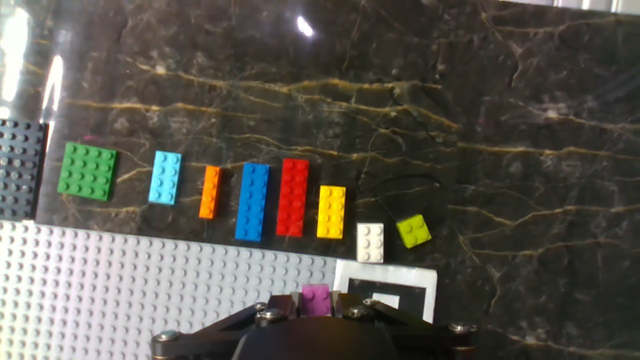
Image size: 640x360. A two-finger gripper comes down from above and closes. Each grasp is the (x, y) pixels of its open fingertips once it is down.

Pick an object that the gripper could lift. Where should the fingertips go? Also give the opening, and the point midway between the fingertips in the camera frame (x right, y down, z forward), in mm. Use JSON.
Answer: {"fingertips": [[202, 246], [222, 138]], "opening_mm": 71, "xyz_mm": [-71, 10, 291]}

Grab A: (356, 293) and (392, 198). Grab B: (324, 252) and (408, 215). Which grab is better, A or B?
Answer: A

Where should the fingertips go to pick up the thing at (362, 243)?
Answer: [[359, 288], [379, 199]]

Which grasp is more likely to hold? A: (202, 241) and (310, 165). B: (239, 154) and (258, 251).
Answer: B

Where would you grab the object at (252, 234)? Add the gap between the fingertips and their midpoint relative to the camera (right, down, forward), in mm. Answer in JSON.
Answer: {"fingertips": [[252, 271], [255, 132]], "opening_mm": 89, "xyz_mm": [-45, 17, 291]}

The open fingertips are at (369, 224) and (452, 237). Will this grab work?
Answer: No

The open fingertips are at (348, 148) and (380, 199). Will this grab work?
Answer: No

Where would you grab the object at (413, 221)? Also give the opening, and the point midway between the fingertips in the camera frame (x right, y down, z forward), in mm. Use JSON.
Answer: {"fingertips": [[403, 204], [422, 256]], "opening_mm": 36, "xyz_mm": [58, 35, 292]}

